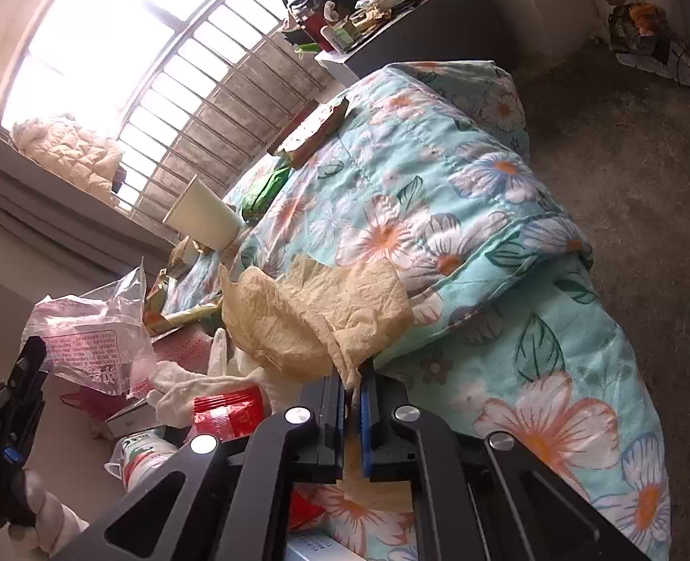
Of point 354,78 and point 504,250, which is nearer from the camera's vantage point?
point 504,250

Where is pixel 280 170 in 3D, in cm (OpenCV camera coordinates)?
(-7.5, -12.7, 33.3)

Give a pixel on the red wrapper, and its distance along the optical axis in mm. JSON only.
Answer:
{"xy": [229, 408], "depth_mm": 159}

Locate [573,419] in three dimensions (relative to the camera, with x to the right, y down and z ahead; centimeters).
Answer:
(9.5, 5.8, 9.1)

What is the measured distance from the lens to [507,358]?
12.4 centimetres

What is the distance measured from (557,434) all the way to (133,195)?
2.72 metres

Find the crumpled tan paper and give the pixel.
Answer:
(313, 311)

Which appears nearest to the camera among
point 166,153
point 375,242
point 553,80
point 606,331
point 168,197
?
point 606,331

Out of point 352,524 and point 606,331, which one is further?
point 352,524

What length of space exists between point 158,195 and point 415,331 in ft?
8.49

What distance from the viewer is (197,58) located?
145.9 centimetres

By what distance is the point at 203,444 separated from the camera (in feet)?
0.21

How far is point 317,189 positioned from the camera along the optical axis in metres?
0.26

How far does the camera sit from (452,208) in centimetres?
16.4

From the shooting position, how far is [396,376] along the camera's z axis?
156 millimetres

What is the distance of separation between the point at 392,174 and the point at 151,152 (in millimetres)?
2365

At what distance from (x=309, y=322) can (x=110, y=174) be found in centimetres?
208.6

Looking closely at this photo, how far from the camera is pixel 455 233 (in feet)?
0.51

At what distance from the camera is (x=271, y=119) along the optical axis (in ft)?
6.50
